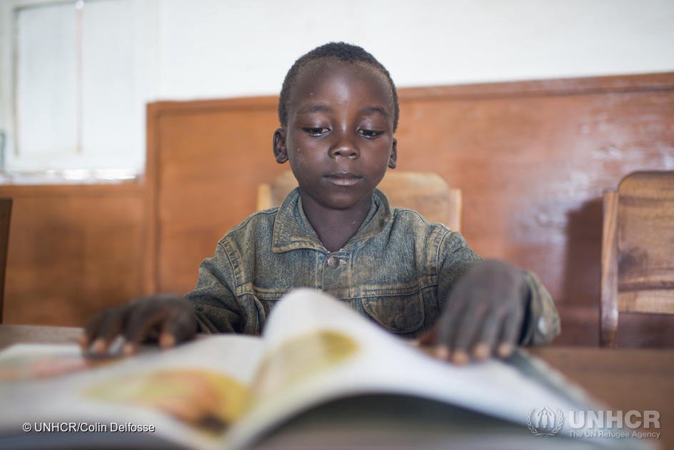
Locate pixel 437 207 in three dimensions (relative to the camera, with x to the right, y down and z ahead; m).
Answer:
(0.19, -0.03, 0.86)

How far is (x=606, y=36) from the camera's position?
3.81ft

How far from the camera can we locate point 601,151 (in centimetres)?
115

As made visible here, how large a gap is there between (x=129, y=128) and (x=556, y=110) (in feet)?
4.49

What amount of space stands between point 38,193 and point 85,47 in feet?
1.77

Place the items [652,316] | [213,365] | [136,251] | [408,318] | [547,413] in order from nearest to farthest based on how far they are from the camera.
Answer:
1. [547,413]
2. [213,365]
3. [408,318]
4. [652,316]
5. [136,251]

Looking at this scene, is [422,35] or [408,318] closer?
[408,318]

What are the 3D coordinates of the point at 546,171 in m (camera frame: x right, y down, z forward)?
(0.55, -0.14, 1.18)

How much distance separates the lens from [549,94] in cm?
117

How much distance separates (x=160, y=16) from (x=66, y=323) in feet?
3.50

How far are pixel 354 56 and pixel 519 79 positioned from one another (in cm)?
70

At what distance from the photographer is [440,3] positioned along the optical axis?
4.09 feet

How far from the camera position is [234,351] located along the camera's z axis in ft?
1.05

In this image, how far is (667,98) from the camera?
1115 millimetres

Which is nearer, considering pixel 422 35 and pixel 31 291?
pixel 422 35

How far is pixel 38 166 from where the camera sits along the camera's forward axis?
165cm

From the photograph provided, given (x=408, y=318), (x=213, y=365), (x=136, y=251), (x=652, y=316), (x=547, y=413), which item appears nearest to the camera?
(x=547, y=413)

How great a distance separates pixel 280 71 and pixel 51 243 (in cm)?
98

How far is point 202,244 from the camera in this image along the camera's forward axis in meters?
1.40

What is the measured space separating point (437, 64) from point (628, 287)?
81 centimetres

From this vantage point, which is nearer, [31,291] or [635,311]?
[635,311]

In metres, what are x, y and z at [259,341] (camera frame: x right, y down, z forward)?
(-0.06, 0.09, 0.36)

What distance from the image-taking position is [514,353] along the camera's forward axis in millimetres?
301
